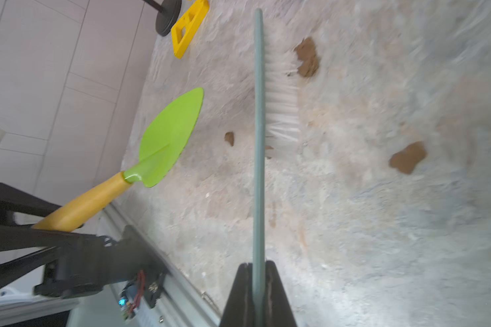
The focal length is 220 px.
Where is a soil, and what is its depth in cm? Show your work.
Position in the image: (307, 60)
Edge pixels: (304, 38), (310, 77)
Size in the image = sqrt((310 - 304)^2 + (77 - 38)^2) = 39 px
True size ≈ 5.4 cm
Distance from the camera = focal length * true size / size in the image = 220 * 5.4 / 39 = 30.5 cm
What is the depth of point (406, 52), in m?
0.22
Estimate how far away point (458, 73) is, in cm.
18.9
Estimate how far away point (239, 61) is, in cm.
39.0
